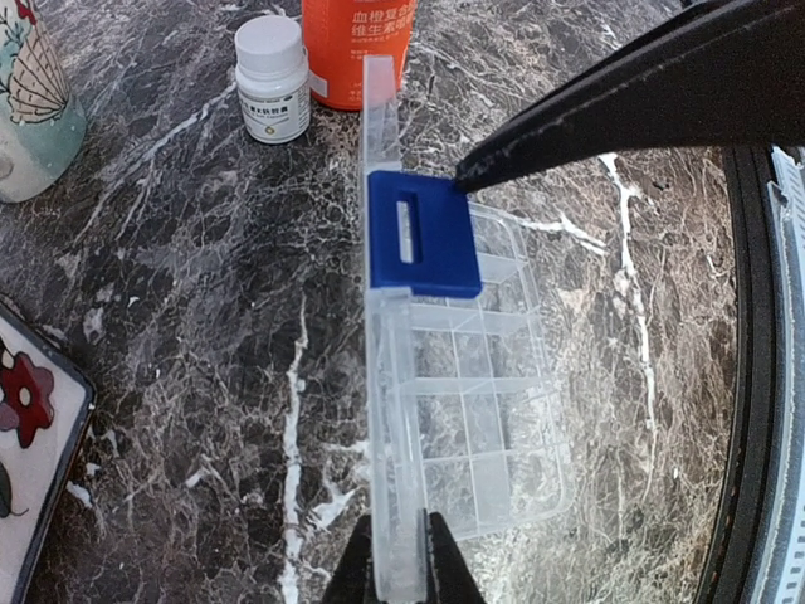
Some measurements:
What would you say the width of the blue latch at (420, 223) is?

0.7 inches.

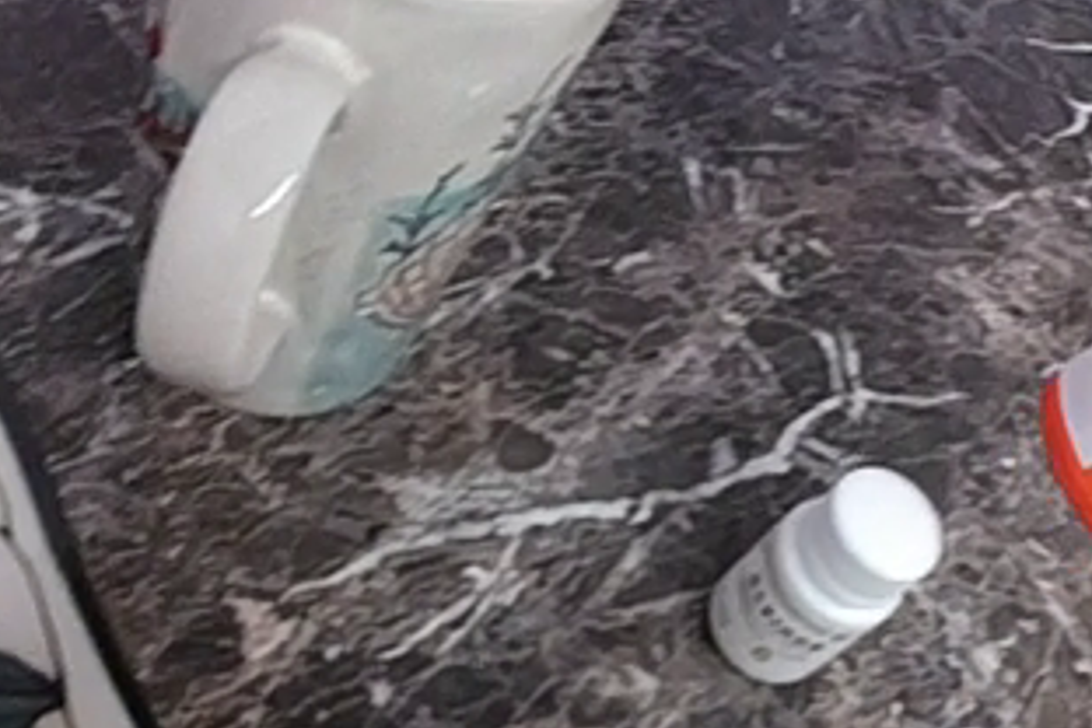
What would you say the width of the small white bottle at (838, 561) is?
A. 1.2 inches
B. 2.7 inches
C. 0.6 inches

A. 1.2 inches

